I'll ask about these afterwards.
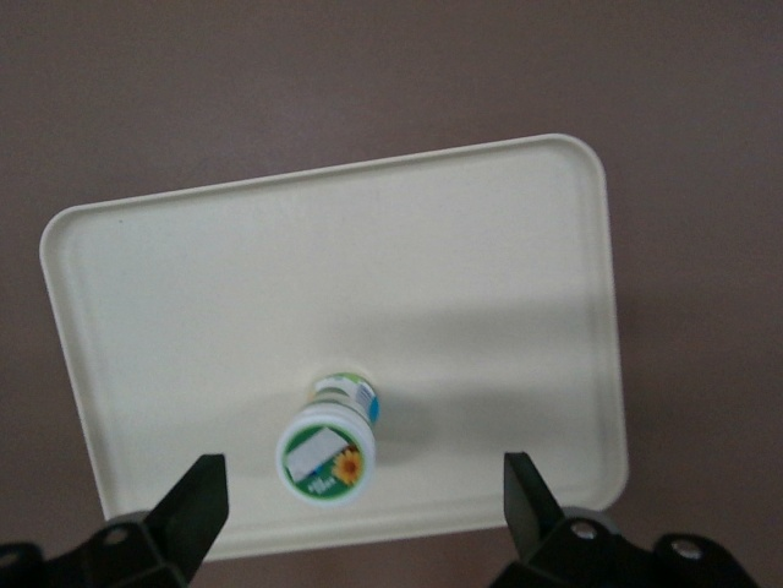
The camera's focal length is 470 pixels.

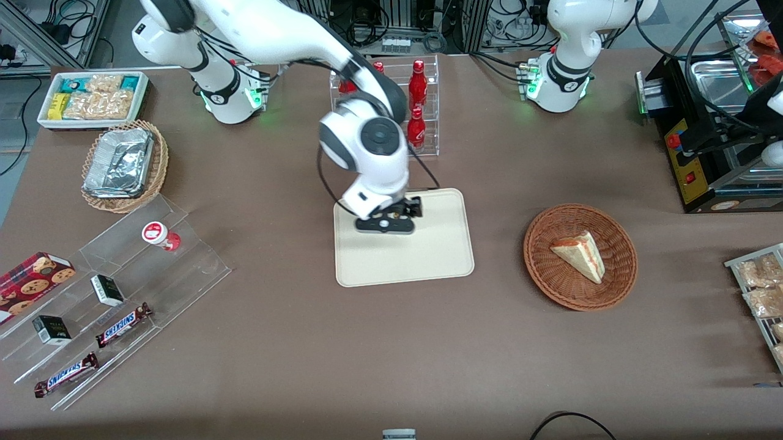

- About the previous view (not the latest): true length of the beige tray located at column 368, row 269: 15.3in
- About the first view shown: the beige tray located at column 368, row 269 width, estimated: 10.7in
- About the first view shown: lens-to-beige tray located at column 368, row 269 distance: 12.9in
